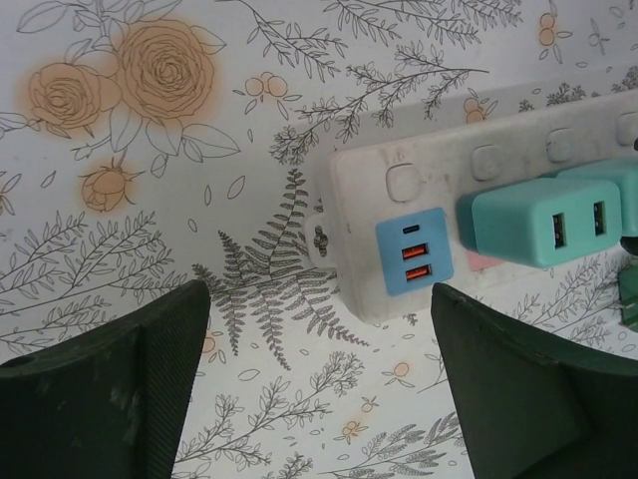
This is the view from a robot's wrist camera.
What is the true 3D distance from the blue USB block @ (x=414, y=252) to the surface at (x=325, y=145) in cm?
6.6
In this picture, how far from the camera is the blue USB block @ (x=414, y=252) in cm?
17.6
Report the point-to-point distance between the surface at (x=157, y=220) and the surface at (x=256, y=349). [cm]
7.8
